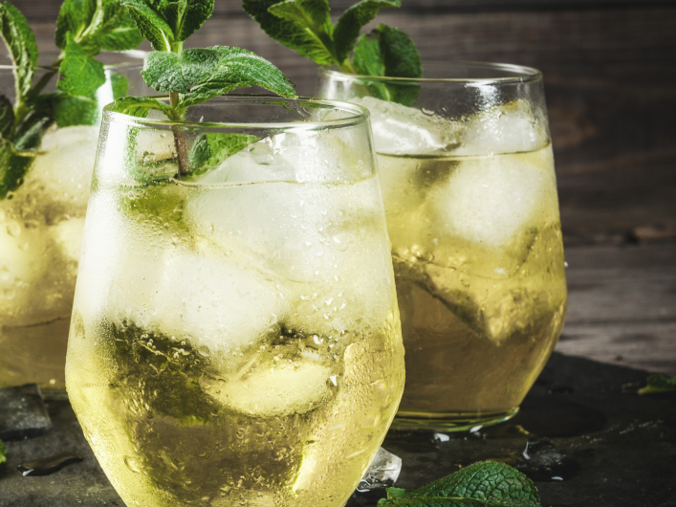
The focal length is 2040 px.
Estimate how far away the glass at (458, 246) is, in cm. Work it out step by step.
Edges: (427, 60), (483, 424)
Actual size ≈ 11.6 cm
Size in pixels = √((483 − 427)² + (424 − 60)²) = 368 px
Depth = focal length × actual size / size in pixels = 2040 × 11.6 / 368 = 64.3 cm
